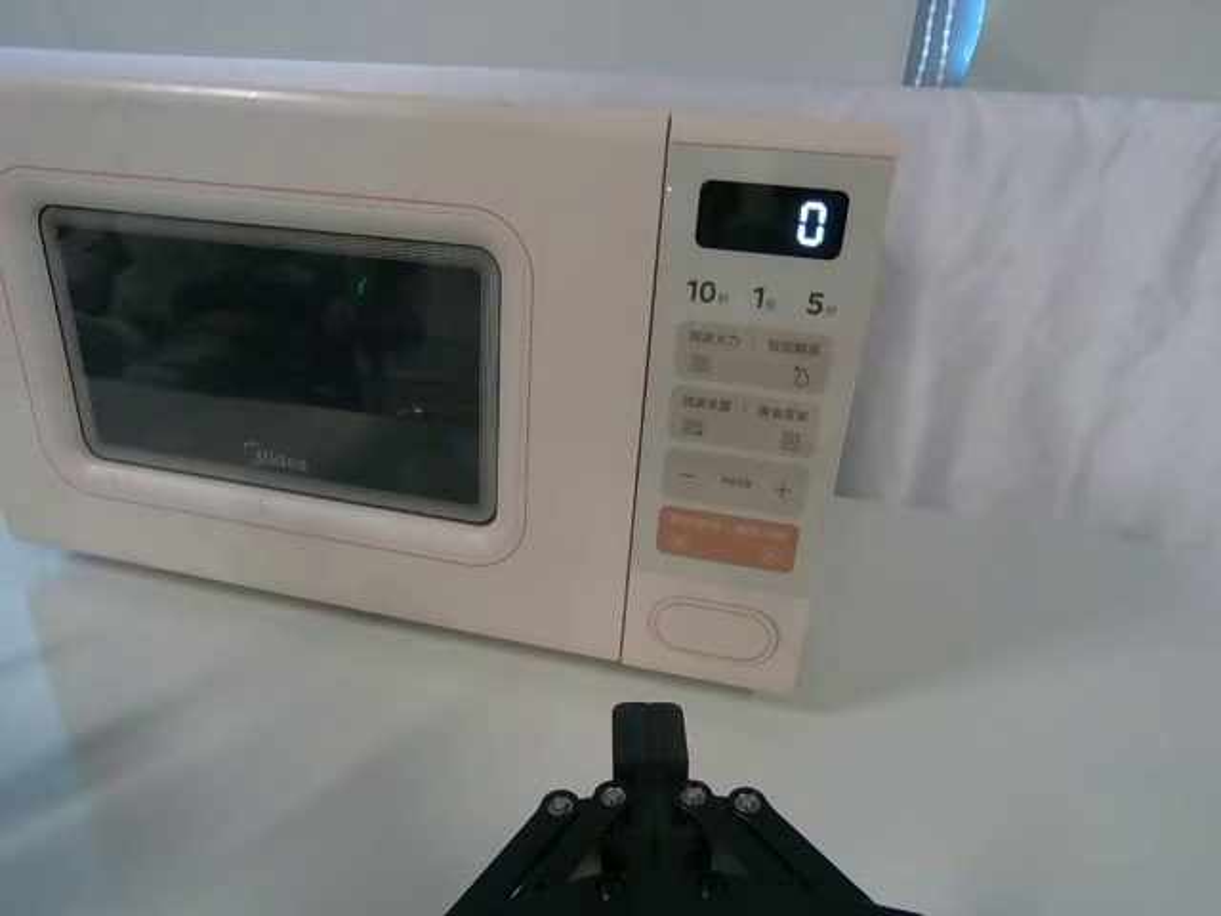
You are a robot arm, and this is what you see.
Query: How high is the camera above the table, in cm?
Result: 23.9 cm.
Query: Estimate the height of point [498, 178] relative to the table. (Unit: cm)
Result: 22.3 cm.
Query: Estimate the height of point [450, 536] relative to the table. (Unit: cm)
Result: 6.5 cm.
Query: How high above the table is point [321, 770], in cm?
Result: 0.0 cm.
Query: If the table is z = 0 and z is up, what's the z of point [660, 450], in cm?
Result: 12.4 cm.
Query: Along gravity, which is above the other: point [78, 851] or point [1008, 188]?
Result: Point [1008, 188].
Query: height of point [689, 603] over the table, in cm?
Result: 5.5 cm.
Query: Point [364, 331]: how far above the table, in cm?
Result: 15.6 cm.
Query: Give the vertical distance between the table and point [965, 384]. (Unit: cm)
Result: 7.9 cm.
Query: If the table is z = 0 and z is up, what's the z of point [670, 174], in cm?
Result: 23.0 cm.
